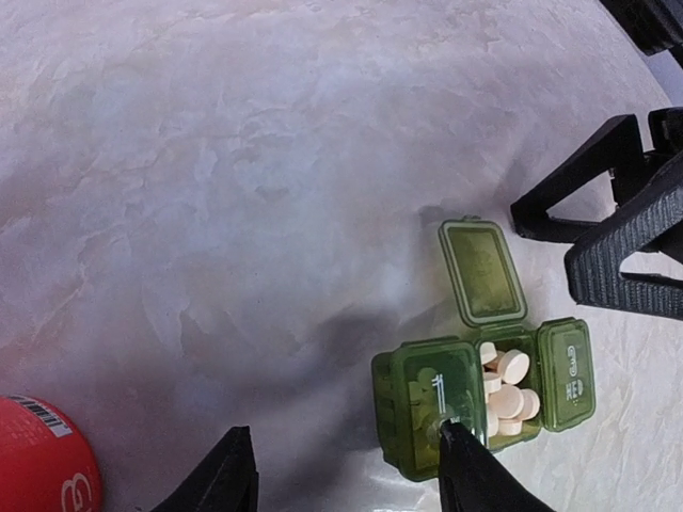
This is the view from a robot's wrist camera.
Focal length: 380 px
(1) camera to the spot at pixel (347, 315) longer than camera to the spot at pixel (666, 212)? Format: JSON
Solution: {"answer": true}
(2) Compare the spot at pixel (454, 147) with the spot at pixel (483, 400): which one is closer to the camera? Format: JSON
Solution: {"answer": "spot at pixel (483, 400)"}
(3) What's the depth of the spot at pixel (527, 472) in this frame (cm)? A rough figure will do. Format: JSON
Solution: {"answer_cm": 13}
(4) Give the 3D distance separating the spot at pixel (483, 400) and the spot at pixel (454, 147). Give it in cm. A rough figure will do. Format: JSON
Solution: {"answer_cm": 11}
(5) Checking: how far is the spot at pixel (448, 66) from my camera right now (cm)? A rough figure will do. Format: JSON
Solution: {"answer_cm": 18}
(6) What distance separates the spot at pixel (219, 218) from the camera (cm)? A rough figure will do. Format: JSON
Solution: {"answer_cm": 12}
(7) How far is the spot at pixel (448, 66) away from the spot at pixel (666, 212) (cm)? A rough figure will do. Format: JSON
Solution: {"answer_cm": 15}
